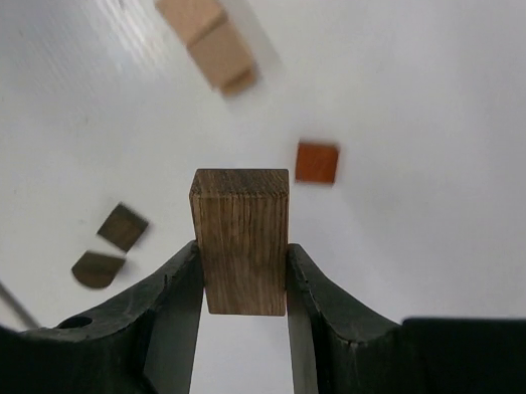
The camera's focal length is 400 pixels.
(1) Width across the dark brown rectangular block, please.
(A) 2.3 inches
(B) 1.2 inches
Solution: (B)
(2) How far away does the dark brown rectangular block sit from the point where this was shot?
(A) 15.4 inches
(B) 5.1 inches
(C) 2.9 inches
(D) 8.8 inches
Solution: (B)
